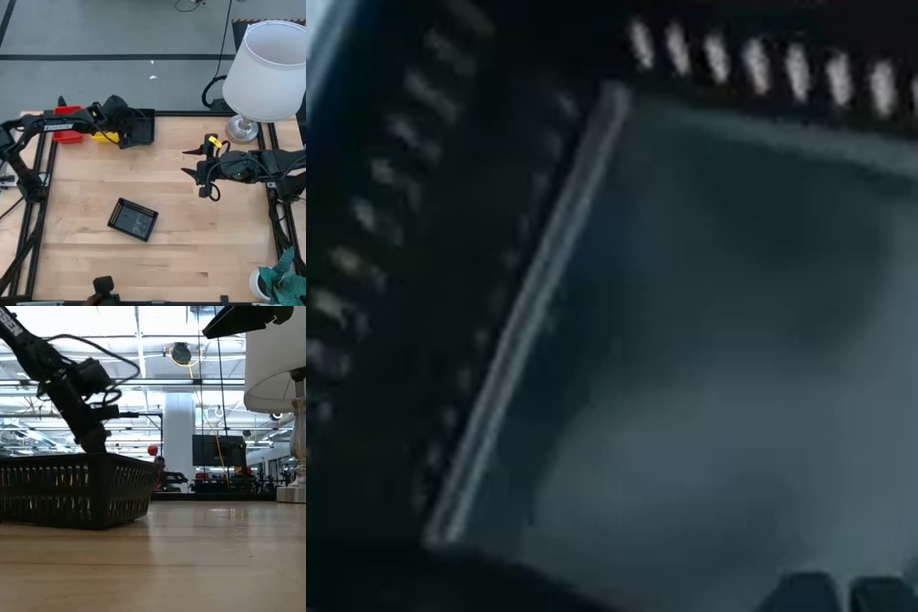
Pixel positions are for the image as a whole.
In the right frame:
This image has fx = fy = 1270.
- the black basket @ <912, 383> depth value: 0.187m
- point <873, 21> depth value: 0.174m
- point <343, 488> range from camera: 0.188m
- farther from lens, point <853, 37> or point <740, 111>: point <740, 111>
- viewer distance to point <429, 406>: 0.201m
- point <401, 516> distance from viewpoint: 0.199m
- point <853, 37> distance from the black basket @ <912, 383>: 0.051m
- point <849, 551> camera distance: 0.182m
